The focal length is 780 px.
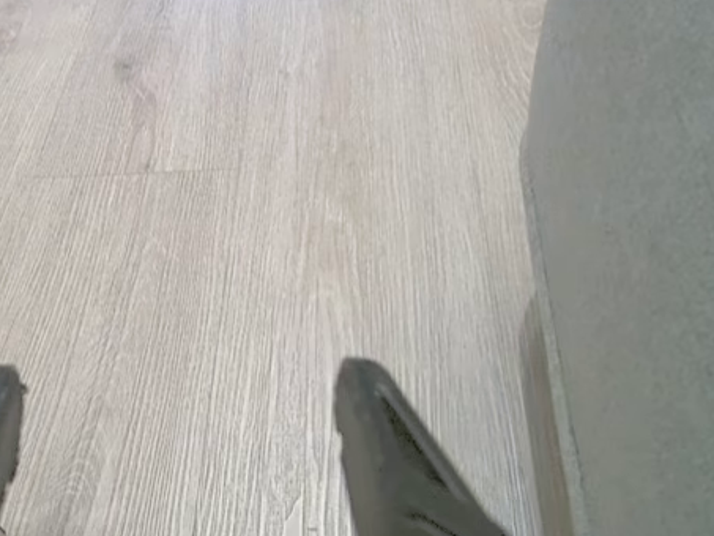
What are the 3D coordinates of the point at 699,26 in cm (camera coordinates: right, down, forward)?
(8.6, -6.2, 22.5)

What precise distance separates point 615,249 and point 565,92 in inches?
3.68

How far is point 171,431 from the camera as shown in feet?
1.568

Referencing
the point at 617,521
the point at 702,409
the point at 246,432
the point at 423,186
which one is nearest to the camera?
the point at 702,409

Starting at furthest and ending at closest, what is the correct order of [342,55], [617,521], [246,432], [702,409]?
[342,55] → [246,432] → [617,521] → [702,409]

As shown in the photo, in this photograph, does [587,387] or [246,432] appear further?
[246,432]

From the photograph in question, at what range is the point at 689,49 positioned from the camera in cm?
22.8

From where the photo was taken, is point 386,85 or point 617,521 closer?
point 617,521

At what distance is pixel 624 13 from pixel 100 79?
1.853 feet

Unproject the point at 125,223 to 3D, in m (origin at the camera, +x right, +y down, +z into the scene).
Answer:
(-0.179, -0.035, 0.596)

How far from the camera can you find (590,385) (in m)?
0.287

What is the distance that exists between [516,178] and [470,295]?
11.7 cm

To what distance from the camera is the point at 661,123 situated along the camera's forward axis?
240 mm

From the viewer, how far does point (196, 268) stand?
1.857ft

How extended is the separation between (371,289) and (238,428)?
137 mm

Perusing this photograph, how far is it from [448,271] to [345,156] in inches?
5.48

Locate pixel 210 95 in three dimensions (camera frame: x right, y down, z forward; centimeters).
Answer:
(-13.1, -15.7, 70.4)

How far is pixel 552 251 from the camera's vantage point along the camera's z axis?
0.352 metres

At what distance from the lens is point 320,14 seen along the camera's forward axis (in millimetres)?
780

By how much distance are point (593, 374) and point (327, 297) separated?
278 millimetres

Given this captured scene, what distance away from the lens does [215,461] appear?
466 mm

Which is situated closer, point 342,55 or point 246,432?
point 246,432

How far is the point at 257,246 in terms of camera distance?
0.578m
